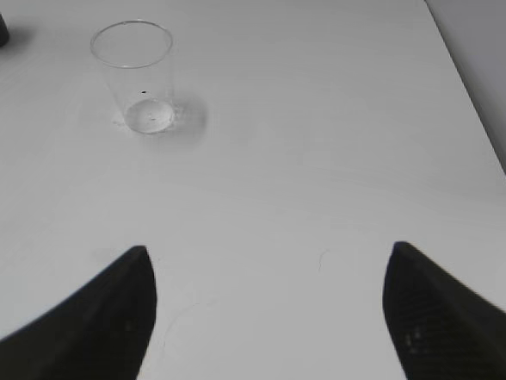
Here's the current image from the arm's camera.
Q: Relative to the gripper, how far over to the left or right is the cup (inches)? Format: JSON Use signs: + is left.
A: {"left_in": 5.4}
Q: What forward distance along the gripper's axis separates the fingertips from the cup (inches)? Format: JSON
A: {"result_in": 14.0}
